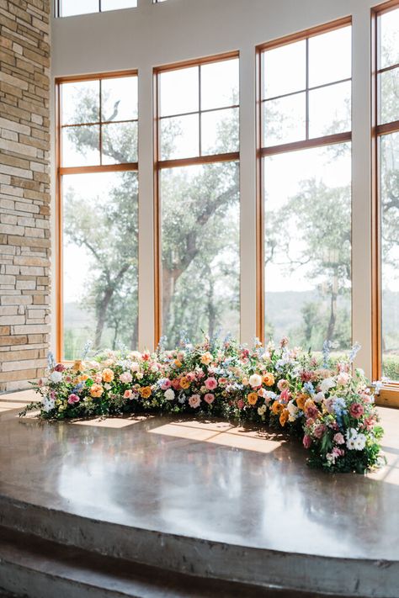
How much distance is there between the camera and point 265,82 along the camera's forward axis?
659 centimetres

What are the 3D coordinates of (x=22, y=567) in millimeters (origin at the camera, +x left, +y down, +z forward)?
(826, 1252, 2580)

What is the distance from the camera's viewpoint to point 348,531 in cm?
253

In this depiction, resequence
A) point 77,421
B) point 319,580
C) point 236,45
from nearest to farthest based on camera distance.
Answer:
point 319,580, point 77,421, point 236,45

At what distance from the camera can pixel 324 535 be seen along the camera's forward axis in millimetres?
2490

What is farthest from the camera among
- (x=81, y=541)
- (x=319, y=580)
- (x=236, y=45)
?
(x=236, y=45)

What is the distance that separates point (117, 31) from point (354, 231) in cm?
417

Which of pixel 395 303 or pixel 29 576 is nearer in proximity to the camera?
pixel 29 576

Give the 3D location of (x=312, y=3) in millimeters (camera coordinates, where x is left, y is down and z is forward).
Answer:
(-1245, -3248, 6082)

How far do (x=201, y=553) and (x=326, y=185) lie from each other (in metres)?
4.63

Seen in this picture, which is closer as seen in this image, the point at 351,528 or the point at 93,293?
the point at 351,528

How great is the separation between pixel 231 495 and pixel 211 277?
13.5ft

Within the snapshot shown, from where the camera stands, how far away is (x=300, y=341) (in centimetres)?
636

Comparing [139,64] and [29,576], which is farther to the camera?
[139,64]

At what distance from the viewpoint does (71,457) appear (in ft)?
12.4

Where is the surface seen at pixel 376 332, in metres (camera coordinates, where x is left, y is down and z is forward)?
(-1.84, 0.35, 5.74)

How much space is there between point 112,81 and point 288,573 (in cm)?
670

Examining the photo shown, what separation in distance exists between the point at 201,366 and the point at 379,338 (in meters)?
1.92

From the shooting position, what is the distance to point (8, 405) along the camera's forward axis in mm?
5699

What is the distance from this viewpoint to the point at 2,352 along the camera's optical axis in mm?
6516

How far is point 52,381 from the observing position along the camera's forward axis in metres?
5.07

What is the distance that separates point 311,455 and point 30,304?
4.38 meters

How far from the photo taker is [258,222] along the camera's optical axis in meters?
6.55
